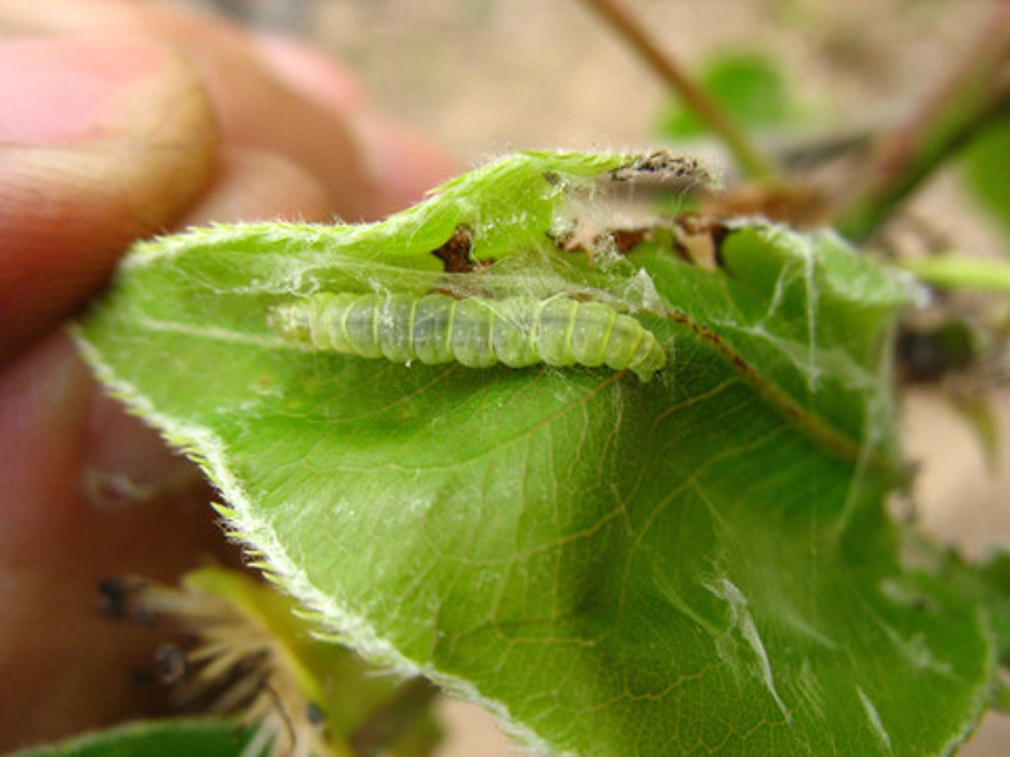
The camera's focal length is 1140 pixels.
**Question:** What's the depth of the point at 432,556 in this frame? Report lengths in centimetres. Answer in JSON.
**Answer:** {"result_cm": 4.1}

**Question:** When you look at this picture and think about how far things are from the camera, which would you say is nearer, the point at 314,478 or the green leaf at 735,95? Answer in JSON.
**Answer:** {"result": "point at 314,478"}

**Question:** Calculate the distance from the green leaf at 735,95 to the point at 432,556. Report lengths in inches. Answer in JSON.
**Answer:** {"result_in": 3.4}

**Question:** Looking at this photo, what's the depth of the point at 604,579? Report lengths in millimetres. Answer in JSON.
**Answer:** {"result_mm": 43}

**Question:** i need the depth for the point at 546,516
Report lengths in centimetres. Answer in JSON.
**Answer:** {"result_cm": 4.2}

